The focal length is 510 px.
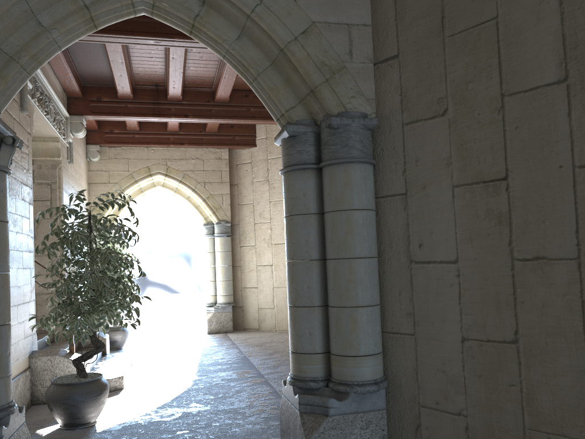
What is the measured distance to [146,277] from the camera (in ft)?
31.3

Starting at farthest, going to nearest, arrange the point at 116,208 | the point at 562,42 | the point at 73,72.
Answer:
the point at 116,208
the point at 73,72
the point at 562,42

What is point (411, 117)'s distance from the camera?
2476 mm

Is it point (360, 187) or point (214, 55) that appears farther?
point (214, 55)

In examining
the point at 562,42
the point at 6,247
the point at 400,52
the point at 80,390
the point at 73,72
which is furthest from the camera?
the point at 73,72

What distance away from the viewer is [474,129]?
2228mm

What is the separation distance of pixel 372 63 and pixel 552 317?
145cm

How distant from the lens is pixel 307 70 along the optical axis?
2482mm

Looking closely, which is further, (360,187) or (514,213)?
(360,187)

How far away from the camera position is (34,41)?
234 cm

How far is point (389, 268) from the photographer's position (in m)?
2.54

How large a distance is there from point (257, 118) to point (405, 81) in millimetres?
4404

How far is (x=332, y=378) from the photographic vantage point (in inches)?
96.6

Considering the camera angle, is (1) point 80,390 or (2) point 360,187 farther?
(1) point 80,390

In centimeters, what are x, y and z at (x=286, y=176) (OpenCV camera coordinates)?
(-3, -22, 264)

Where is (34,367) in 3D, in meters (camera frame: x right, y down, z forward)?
(-2.07, 1.19, 4.03)

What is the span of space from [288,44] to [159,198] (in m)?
7.71

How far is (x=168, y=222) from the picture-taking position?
974 cm

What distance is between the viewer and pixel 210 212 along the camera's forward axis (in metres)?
8.10

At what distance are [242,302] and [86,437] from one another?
5.08 meters

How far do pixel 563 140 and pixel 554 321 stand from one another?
69 centimetres

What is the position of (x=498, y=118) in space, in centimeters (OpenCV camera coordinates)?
(86, -42, 215)

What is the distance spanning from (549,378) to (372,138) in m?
1.38
